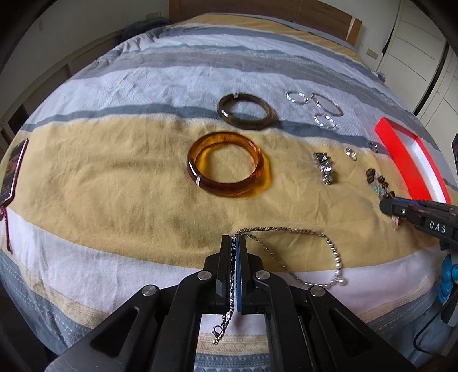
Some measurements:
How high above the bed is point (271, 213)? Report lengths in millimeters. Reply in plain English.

It's 0 mm up.

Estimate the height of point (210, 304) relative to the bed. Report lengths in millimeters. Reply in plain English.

Its height is 59 mm.

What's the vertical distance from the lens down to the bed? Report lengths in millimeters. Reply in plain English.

The camera is at 135 mm.

